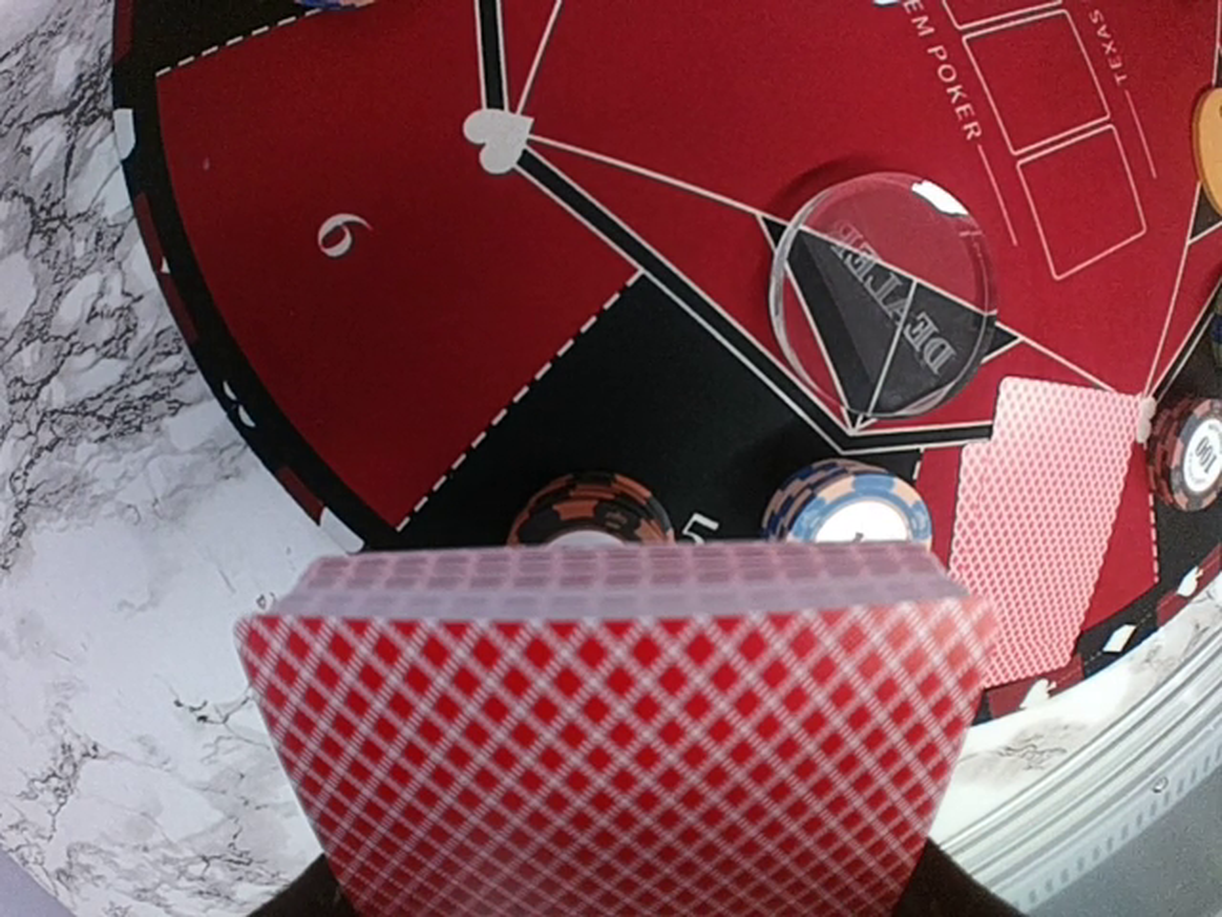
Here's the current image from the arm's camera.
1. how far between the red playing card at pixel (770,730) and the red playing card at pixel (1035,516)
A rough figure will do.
Close to 169mm.
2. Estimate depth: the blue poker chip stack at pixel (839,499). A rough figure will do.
The depth is 142mm.
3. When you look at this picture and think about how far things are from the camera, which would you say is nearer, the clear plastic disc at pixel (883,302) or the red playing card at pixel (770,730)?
The red playing card is the nearer one.
